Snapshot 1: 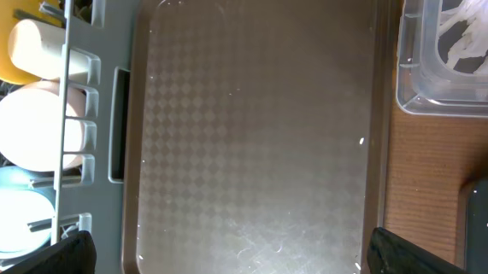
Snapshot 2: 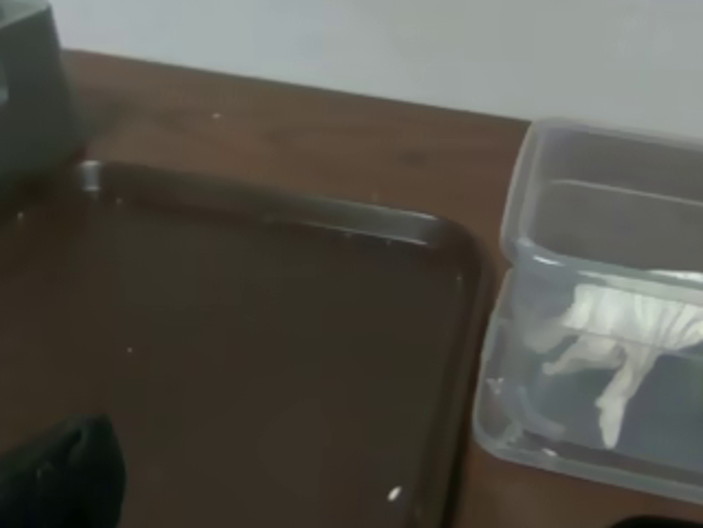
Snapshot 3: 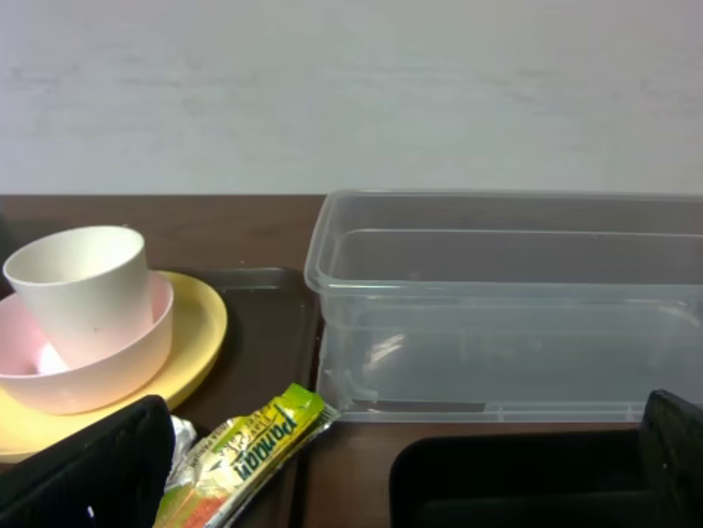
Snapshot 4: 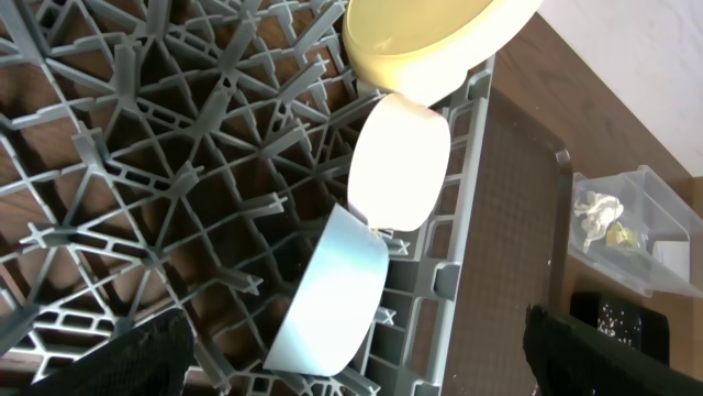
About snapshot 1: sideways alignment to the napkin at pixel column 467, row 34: right by 191 mm
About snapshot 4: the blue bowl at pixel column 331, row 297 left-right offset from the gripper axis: left by 12 mm
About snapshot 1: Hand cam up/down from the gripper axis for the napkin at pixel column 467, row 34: up
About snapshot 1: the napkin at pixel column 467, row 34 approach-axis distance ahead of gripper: 166 mm
